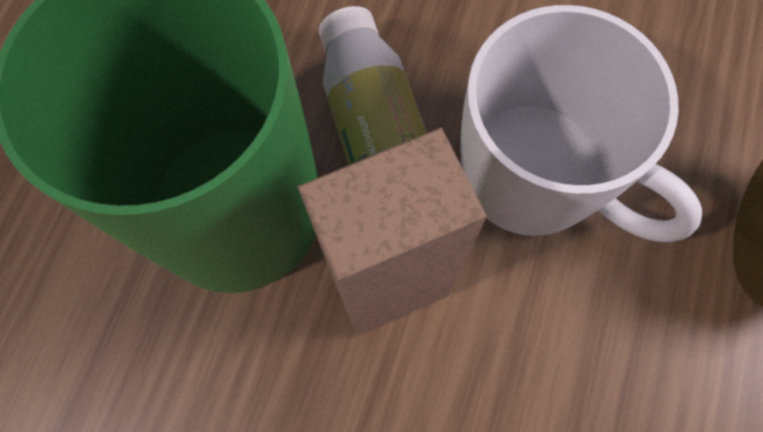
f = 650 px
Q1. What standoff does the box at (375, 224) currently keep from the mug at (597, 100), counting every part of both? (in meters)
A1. 0.028

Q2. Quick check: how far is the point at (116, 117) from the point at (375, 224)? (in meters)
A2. 0.151

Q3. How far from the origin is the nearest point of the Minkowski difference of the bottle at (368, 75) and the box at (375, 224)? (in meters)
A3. 0.021

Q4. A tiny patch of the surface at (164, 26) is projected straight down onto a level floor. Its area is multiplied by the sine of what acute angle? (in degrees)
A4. 1

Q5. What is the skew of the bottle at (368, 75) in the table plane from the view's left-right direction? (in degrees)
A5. 73

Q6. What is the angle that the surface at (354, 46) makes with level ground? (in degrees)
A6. 23

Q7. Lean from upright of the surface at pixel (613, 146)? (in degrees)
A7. 6

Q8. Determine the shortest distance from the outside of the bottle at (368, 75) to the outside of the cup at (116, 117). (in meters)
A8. 0.017

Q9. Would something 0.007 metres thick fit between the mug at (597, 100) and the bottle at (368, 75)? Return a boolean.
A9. true

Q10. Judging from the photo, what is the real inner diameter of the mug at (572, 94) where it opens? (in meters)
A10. 0.080

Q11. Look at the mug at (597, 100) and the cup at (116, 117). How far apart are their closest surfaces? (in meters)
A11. 0.068

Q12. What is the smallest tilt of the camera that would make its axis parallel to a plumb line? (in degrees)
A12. 17

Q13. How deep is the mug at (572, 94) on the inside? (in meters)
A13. 0.079

